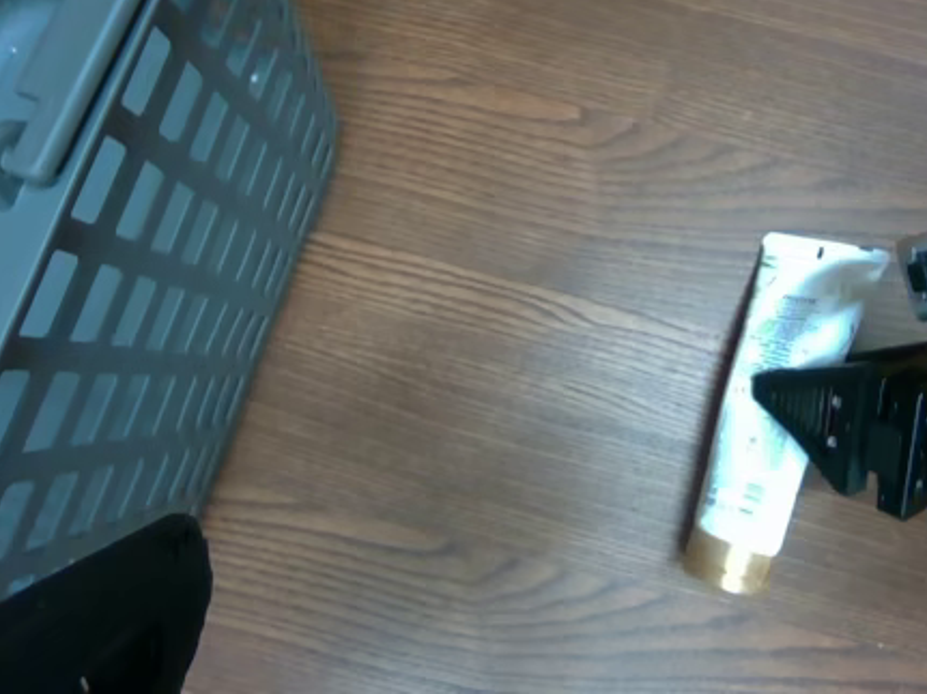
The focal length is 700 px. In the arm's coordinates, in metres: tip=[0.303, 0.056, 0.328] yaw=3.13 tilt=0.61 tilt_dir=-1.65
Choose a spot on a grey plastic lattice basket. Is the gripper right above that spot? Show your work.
Grey plastic lattice basket: at (106, 110)
Where the gripper would land: (539, 449)
Error right in the image ≈ -0.122 m
Error up in the image ≈ 0.102 m
Image right, in the arm's axes = (cos(yaw), sin(yaw)) = (cos(3.13), sin(3.13)) = (-1.000, 0.012)
Image up, in the arm's axes = (-sin(yaw), cos(yaw)) = (-0.012, -1.000)
Move = error right × image right + error up × image up = -0.122 × (-1.000, 0.012) + 0.102 × (-0.012, -1.000) = (0.121, -0.103) m
Target = tip + move = (0.303, 0.056) + (0.121, -0.103) = (0.424, -0.047) m
Distance to move = √(0.121² + (-0.103)²) = 0.159 m
Lined up (within 0.02 m)? 0.159 ≥ 0.02, so no
